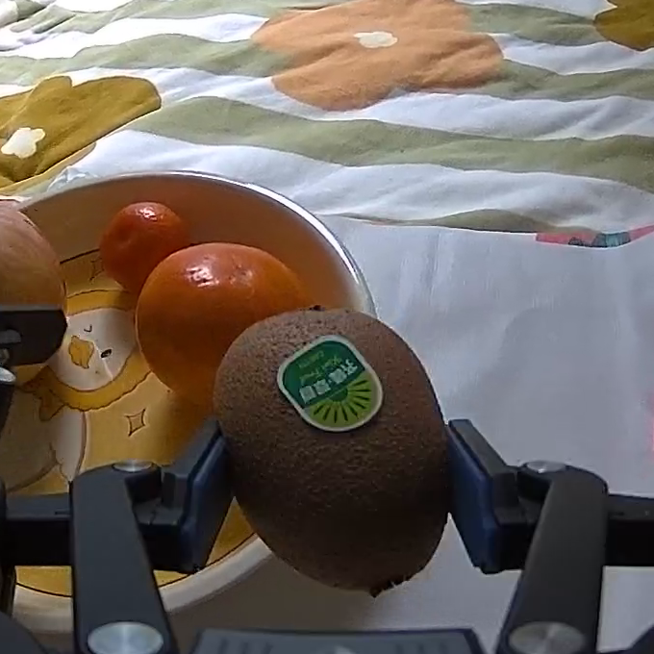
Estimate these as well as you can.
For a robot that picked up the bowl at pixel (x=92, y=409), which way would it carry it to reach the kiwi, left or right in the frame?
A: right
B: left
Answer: A: right
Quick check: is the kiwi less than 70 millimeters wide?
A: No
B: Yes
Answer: B: Yes
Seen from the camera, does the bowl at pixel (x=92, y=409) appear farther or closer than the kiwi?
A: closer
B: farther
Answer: B: farther
